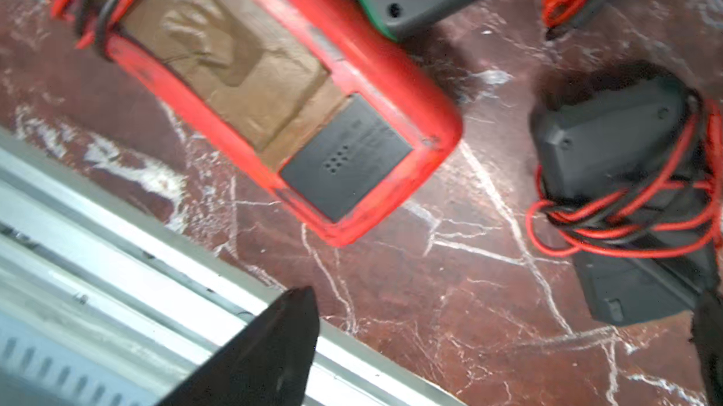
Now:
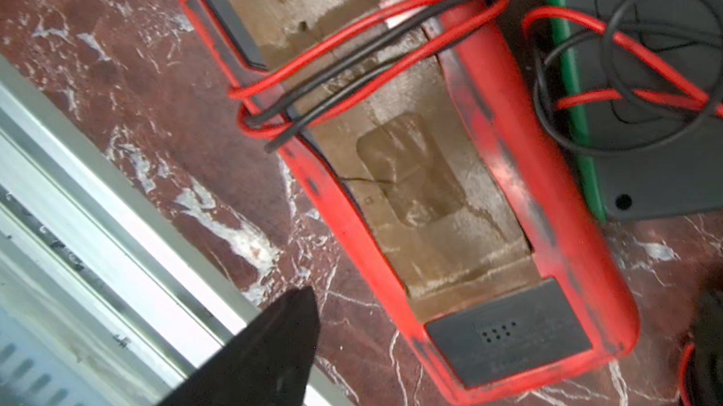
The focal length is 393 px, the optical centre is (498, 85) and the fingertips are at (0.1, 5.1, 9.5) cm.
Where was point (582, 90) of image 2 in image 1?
out of view
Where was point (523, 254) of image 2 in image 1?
[325, 78]
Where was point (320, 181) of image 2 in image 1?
[149, 69]
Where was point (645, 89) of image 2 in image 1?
out of view
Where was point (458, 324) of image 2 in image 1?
[304, 164]
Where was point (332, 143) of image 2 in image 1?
[145, 32]
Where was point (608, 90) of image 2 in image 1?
out of view
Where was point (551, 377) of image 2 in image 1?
[395, 187]
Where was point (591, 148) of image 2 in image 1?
out of view
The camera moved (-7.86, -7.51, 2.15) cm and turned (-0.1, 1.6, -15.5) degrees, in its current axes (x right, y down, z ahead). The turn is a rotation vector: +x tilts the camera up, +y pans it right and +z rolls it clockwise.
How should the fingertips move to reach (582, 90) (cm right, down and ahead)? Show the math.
In image 1: out of view, so can't triangulate
Depth ~ 12.8 cm
Right of the camera = (x - centre x) * depth / focal length = (582 - 498) * 12.8 / 393 = 2.7 cm
Down from the camera = (y - centre y) * depth / focal length = (90 - 85) * 12.8 / 393 = 0.2 cm
From the fingertips = (right, down, depth) - fingertips = (2.7, 0.2, 12.8) - (0.1, 5.1, 9.5) = (2.6, -4.9, 3.3) cm
Between the fingers? no
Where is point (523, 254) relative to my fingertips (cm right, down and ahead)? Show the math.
In image 1: (325, 78)
Lens distortion: small
Without the rotation = (325, 78) rotated by (0.1, -1.6, 15.5) degrees = (320, 29)
Disparity in y = 29 - 254 = -225 px
Pixels from centre = 29 - 85 = -56 px
Depth = (focal length * move down - pixels from centre * move ahead) / disparity = (393 * (-7.51) - (-56) * 2.15) / (-225) = (-2951.43 - (-120.4)) / (-225) = -2831.03 / (-225) = 12.6 cm
Right of the camera ~ 0.8 cm
Down from the camera ~ 5.1 cm
From the fingertips = (right, down, depth) - fingertips = (0.8, 5.1, 12.6) - (0.1, 5.1, 9.5) = (0.7, 0.0, 3.1) cm
Between the fingers? no
